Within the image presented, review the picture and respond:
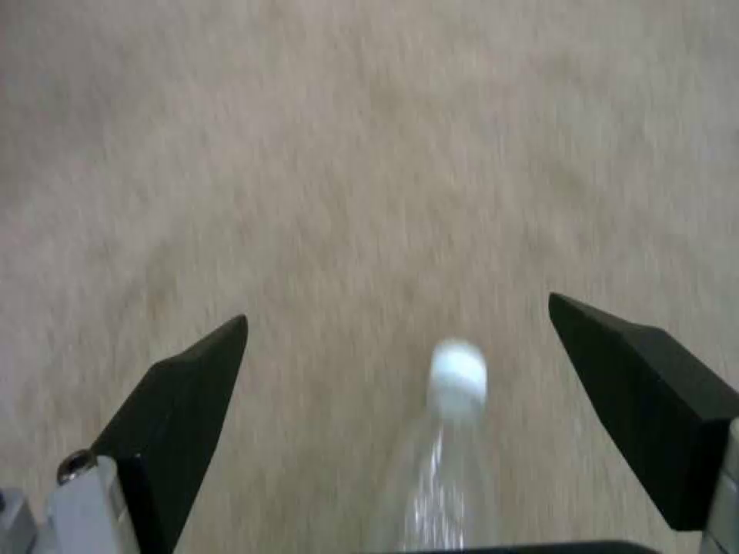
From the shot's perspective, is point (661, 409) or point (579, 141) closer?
point (661, 409)

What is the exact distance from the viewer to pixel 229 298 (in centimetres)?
24.2

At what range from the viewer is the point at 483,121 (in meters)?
0.34

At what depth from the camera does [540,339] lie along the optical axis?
25.7 cm

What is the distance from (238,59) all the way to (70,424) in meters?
0.24

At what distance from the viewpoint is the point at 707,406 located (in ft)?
0.24

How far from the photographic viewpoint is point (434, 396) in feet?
0.66

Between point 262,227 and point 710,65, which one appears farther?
point 710,65

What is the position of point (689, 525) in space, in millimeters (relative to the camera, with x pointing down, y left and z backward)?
(39, -65, -77)

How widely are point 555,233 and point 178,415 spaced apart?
0.943ft

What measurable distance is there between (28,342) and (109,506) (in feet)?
0.70

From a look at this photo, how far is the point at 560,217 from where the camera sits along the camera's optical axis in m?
0.30

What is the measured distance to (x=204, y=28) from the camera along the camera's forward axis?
344mm

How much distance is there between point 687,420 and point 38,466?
0.27 m

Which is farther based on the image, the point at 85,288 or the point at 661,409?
the point at 85,288

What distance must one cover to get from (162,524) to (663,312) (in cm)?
33.0

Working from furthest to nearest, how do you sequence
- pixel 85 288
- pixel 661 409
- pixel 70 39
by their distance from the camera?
pixel 70 39 → pixel 85 288 → pixel 661 409

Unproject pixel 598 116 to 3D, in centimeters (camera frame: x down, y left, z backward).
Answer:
(-11.3, -22.0, -36.2)

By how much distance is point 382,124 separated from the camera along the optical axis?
0.32 metres

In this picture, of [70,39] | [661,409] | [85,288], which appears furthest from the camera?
[70,39]

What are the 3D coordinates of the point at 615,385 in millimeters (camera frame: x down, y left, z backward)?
(22, -63, -96)

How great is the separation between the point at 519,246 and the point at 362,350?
137mm

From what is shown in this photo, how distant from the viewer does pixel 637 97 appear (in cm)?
38.3
